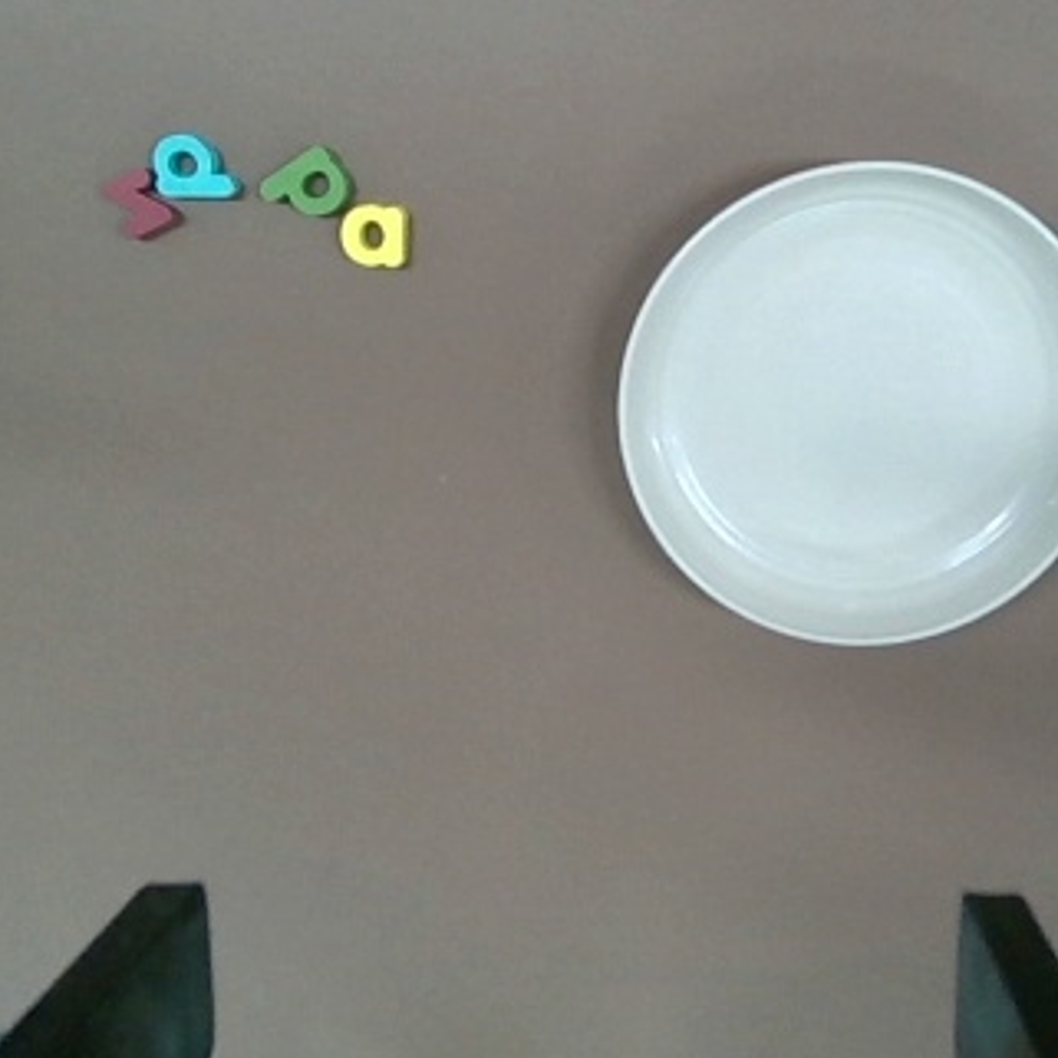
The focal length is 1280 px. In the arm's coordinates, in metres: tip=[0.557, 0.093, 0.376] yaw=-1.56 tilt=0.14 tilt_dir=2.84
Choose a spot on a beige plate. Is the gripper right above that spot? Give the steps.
Beige plate: at (865, 403)
Going straight down, the gripper lands at: (684, 376)
Gap right in the image ≈ 0.075 m
Gap up in the image ≈ -0.013 m
Image right, in the arm's axes = (cos(yaw), sin(yaw)) = (cos(-1.56), sin(-1.56)) = (0.011, -1.000)
Image up, in the arm's axes = (-sin(yaw), cos(yaw)) = (1.000, 0.011)
Move = gap right × image right + gap up × image up = 0.075 × (0.011, -1.000) + (-0.013) × (1.000, 0.011) = (-0.012, -0.075) m
New position = tip + move = (0.557, 0.093) + (-0.012, -0.075) = (0.545, 0.018) m
Distance to move = √((-0.012)² + (-0.075)²) = 0.076 m
Lined up (within 0.02 m)? 0.076 ≥ 0.02, so no
